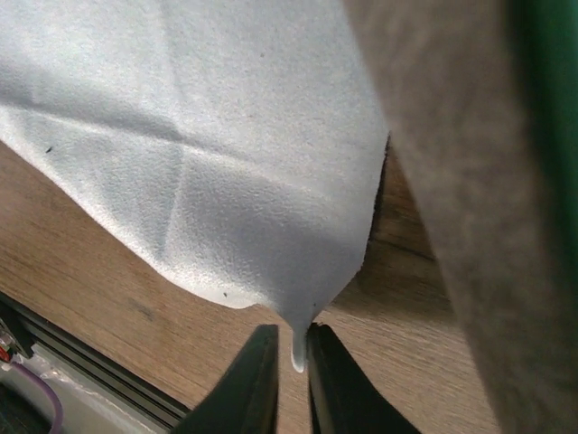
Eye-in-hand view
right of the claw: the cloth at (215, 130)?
Nope
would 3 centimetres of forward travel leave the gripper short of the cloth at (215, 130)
Nope
